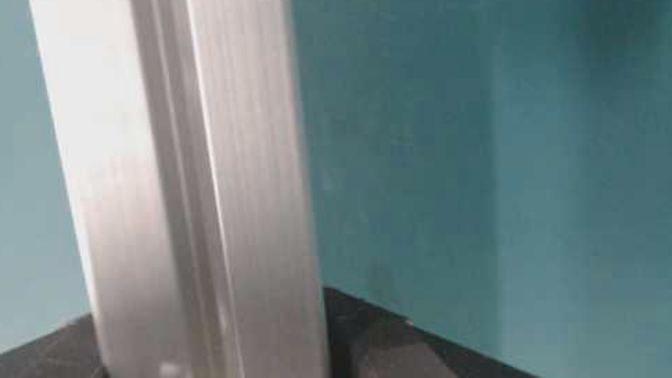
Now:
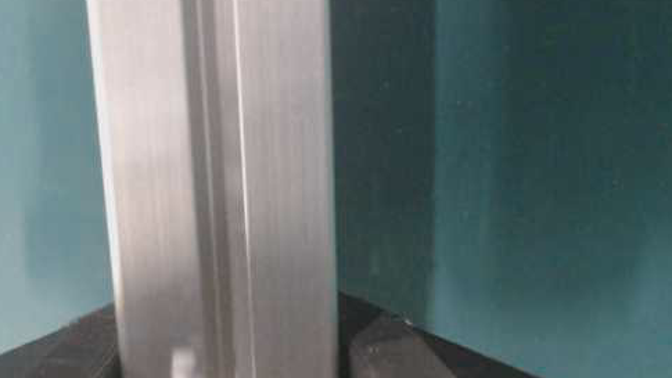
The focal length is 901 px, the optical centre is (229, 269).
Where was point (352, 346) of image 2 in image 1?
on the gripper
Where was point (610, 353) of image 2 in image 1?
[488, 226]
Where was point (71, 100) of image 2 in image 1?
hidden
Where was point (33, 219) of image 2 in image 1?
hidden
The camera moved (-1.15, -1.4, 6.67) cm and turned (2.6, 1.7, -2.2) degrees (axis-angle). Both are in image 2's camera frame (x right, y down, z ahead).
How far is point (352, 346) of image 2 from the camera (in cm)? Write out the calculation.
Match in image 1: it moves with the camera, so can't triangulate
Estimated depth ≈ 11.3 cm
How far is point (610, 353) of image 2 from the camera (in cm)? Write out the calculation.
Match in image 1: (488, 226)
Lens distortion: small
With the camera's turn undone = (488, 226) rotated by (-2.6, -1.7, 2.2) degrees = (460, 276)
Parallax in x = 460 - 610 = -150 px
Pixels from centre = 460 - 229 = 231 px
Depth = (focal length * move right - pixels from centre * move ahead) / parallax = (901 * (-1.15) - 231 * 6.67) / (-150) = (-1036.15 - 1540.77) / (-150) = -2576.92 / (-150) = 17.2 cm
